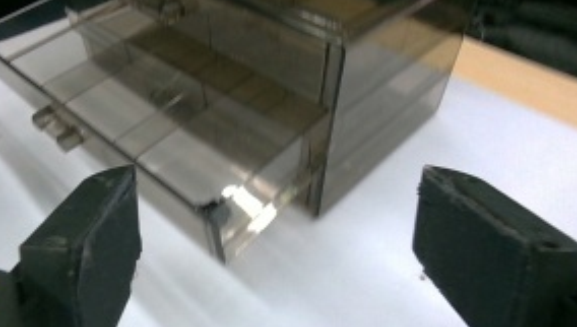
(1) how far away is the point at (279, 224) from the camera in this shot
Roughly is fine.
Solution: Around 23 centimetres.
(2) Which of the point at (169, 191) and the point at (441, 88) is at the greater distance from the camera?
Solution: The point at (441, 88) is the farther one.
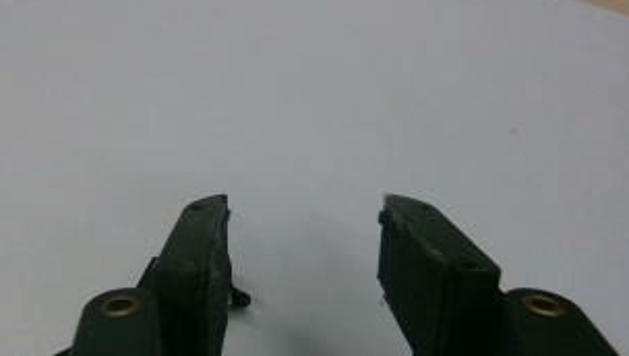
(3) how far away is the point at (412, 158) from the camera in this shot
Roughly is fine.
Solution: Around 18 centimetres.
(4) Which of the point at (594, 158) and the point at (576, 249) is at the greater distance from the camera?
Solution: The point at (594, 158) is the farther one.
